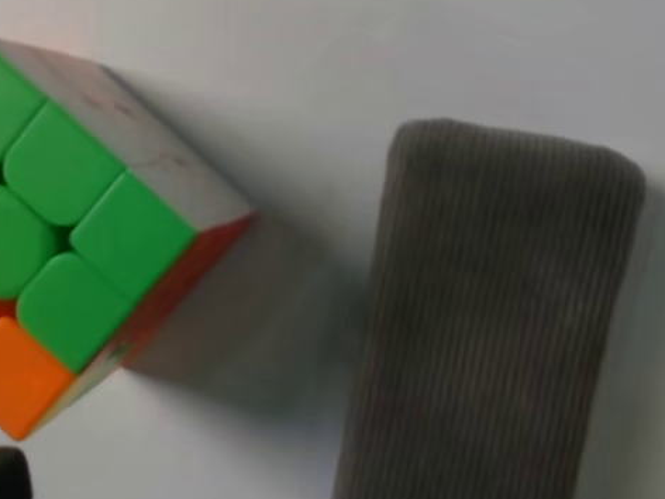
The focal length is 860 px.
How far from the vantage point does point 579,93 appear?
228 millimetres

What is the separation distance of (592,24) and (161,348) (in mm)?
145

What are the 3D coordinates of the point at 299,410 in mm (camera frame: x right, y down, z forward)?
(-9, 45, 241)

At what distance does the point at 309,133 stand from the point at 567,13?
74 millimetres

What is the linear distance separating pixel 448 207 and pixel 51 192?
0.091 metres

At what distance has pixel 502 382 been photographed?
210 mm

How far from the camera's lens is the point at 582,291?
8.11 inches

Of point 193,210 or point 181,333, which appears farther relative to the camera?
point 181,333

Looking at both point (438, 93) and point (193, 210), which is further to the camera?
point (438, 93)

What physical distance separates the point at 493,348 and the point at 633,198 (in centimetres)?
4.9

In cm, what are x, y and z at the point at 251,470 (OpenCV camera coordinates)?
(-2.3, 6.2, 24.3)

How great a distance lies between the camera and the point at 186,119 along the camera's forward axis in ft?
0.761

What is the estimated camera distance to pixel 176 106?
23.2 cm

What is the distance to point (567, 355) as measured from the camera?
0.685ft

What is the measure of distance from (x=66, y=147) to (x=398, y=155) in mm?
80

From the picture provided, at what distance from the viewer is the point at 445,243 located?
0.679 ft

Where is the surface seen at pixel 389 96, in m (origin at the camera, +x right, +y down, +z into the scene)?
(0.015, -0.041, 0.230)

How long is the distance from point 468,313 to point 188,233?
0.246ft

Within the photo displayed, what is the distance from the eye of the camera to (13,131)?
0.170 metres

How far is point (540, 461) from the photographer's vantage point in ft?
0.696
